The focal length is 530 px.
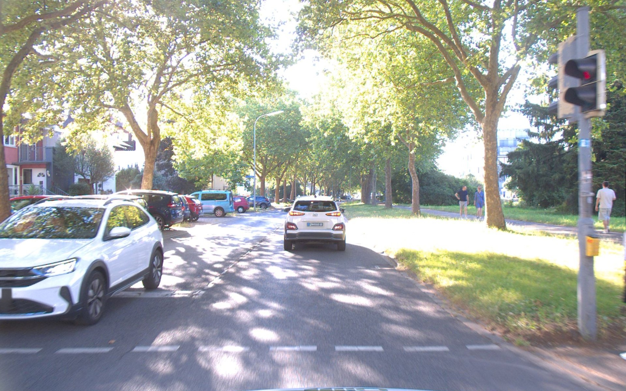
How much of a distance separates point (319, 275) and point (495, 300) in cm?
412

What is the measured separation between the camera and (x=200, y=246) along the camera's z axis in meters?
16.6

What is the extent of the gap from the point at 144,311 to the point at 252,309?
1.46 metres

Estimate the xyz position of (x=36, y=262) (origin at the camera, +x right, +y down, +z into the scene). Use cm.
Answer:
(-313, 74, 584)

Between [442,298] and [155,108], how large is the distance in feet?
70.1

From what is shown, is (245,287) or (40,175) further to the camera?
(40,175)

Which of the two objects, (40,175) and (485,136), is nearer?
(485,136)

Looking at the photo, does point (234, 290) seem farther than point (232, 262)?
No

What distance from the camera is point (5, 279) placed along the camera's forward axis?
229 inches

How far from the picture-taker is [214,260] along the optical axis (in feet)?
42.4

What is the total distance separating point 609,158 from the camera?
3719 cm

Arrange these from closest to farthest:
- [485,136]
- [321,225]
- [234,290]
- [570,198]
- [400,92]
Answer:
[234,290]
[321,225]
[485,136]
[400,92]
[570,198]

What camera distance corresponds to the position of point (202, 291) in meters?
8.66

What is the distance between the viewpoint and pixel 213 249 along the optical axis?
614 inches

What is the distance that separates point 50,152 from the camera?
1456 inches

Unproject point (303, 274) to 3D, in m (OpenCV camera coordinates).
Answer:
(-0.29, 1.56, 10.47)

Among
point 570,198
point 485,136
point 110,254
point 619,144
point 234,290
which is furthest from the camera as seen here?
point 570,198

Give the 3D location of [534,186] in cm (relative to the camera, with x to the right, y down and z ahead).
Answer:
(1681, -41, 4084)

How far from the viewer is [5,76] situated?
15.3 m

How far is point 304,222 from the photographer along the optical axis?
14478 millimetres

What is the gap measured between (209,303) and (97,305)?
1603 millimetres

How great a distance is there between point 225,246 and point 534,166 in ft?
107

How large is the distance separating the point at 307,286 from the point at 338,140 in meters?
34.0
